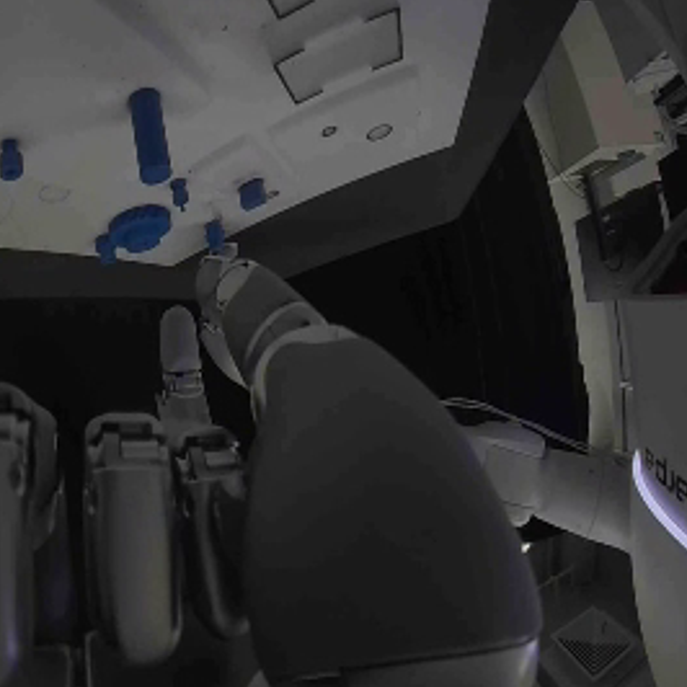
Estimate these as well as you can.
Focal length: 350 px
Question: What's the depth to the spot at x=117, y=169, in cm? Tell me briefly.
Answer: 19.7 cm, roughly.

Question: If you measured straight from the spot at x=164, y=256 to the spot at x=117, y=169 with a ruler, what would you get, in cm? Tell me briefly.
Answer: About 24.6 cm, straight-line.

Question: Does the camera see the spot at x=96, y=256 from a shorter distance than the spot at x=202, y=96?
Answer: No.

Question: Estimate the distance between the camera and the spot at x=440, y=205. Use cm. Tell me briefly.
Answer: Estimated at 61.7 cm.

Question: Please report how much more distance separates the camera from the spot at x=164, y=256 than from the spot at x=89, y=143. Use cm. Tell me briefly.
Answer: Approximately 27.0 cm.

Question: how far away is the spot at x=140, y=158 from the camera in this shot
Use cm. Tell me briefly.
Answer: The depth is 14.1 cm.

